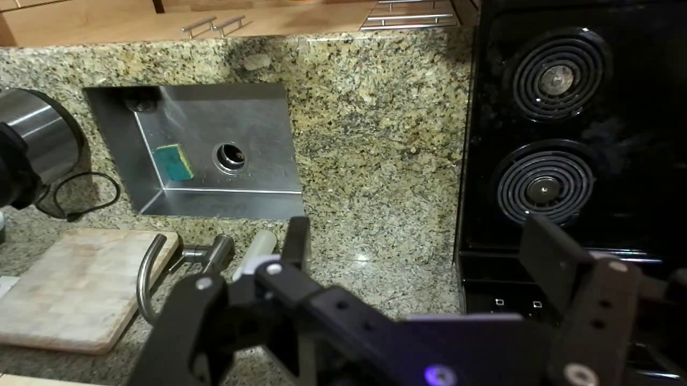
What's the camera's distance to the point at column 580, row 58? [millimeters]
705 mm
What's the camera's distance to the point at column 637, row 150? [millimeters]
783 mm
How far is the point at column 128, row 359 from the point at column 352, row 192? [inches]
25.6 in
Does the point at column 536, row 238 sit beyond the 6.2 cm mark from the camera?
yes
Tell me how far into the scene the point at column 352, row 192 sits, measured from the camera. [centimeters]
100.9 cm
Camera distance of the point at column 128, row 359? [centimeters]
89.5 cm
